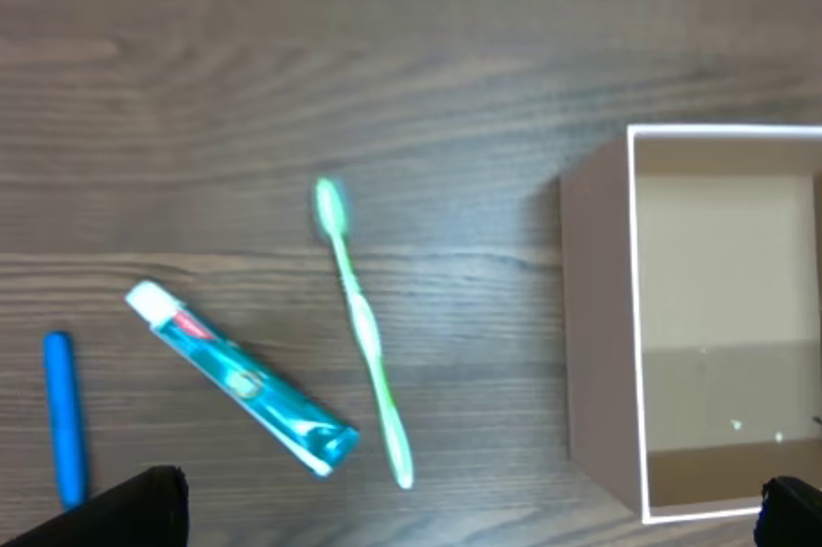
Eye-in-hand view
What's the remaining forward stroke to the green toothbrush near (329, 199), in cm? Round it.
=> 25 cm forward.
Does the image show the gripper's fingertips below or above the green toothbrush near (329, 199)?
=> In the image, the gripper's fingertips are below the green toothbrush near (329, 199).
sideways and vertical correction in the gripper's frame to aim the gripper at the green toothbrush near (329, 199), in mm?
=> It's 83 mm to the left and 27 mm down.
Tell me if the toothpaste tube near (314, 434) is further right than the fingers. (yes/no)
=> no
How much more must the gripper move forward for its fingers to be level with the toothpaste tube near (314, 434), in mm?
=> Estimated 192 mm.
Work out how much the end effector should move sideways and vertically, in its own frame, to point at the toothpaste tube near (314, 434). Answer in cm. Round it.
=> The alignment correction needed for the toothpaste tube near (314, 434) in the tool frame is 9 cm to the left and 15 cm down.
